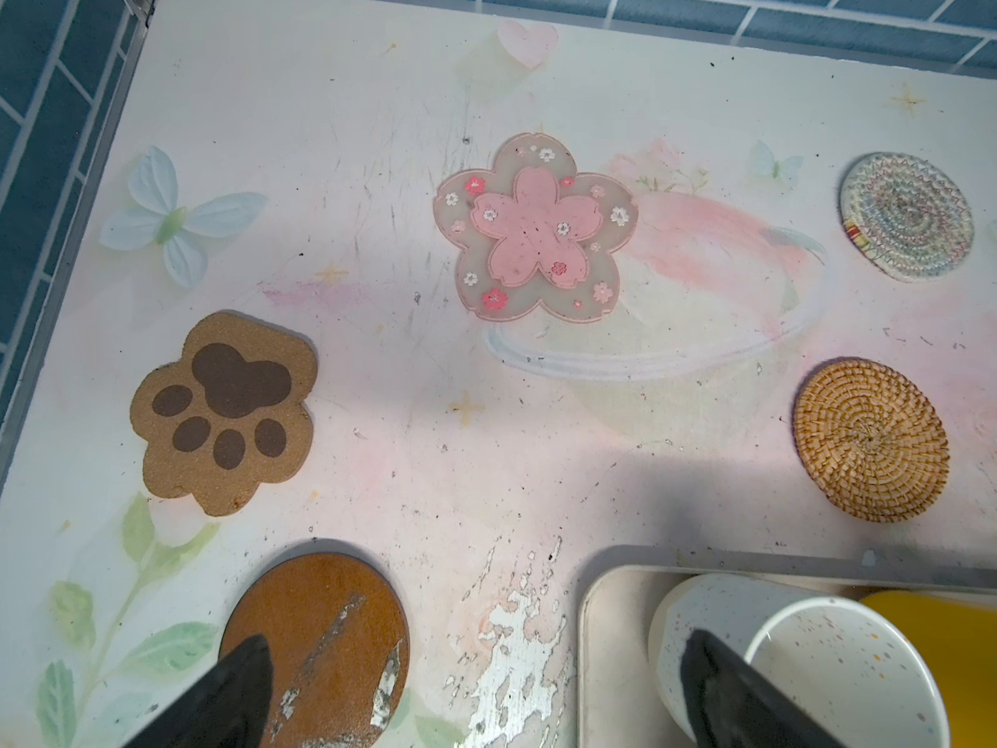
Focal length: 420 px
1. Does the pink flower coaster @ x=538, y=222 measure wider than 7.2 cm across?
Yes.
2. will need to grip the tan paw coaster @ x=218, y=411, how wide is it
12 cm.
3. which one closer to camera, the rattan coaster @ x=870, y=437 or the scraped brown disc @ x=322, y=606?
The scraped brown disc.
